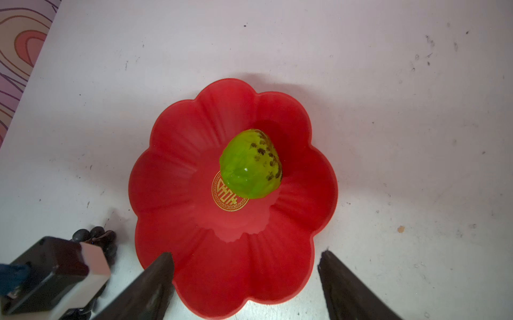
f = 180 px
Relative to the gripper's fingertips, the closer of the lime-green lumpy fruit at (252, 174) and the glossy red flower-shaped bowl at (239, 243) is the lime-green lumpy fruit.
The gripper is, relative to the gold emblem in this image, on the right.
